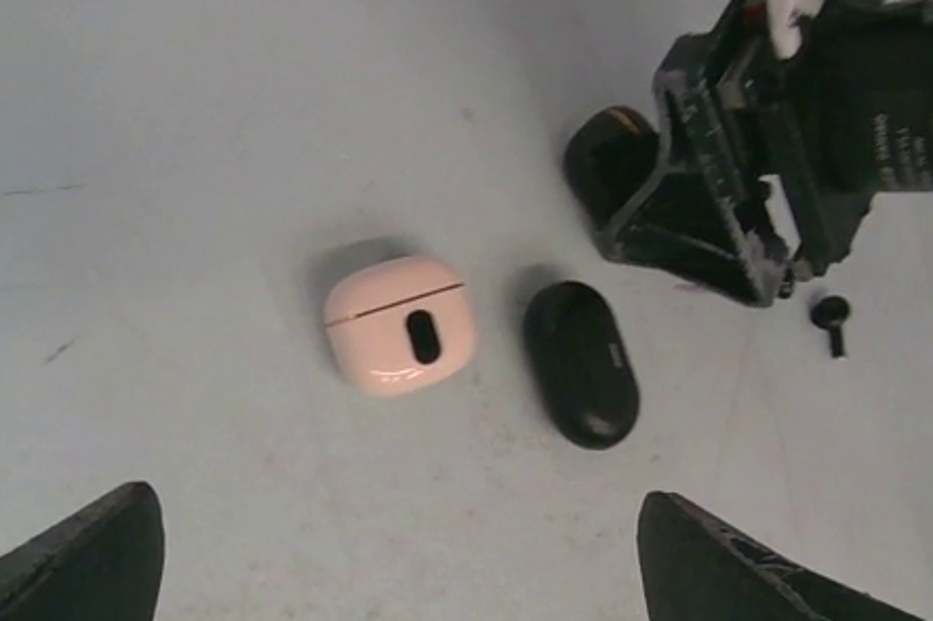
narrower than 0.12 meters, the pink case?
Answer: Yes.
Please tell me the depth of the pink case as seen from the camera.
Answer: 0.310 meters.
